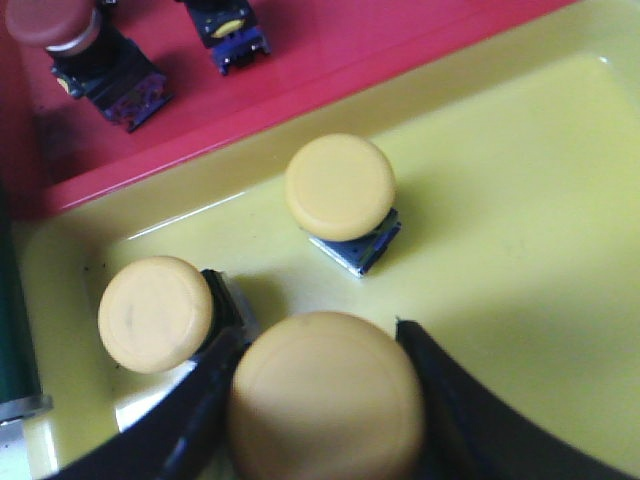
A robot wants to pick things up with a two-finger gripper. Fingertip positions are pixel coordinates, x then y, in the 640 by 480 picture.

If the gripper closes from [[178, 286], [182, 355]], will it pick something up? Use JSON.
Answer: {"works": false, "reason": "too_narrow"}

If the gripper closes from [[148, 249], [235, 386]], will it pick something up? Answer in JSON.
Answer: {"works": true}

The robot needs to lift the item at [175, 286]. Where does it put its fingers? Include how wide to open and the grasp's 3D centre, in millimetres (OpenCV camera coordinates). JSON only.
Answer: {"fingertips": [[161, 401], [207, 242]], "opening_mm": 62, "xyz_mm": [-51, 35, 194]}

